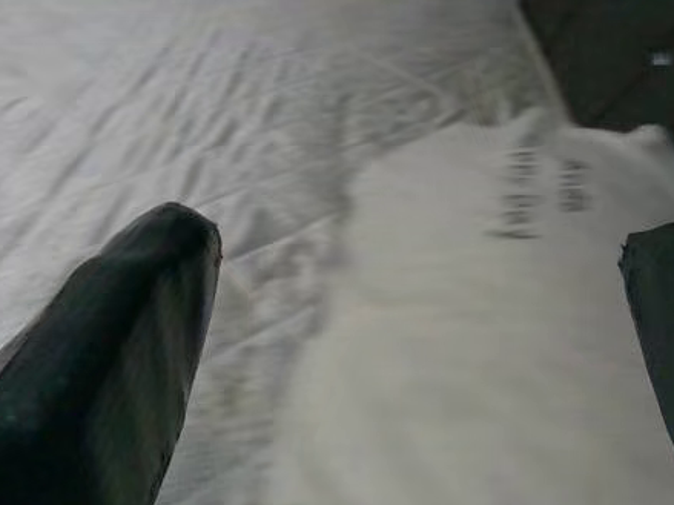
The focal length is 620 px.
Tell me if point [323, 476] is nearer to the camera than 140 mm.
no
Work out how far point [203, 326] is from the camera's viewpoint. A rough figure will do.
That's 10 cm.
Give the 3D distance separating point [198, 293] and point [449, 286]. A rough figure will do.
They're about 32 cm apart.
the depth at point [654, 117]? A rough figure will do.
I'd say 63 cm.
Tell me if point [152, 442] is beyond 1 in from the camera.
yes
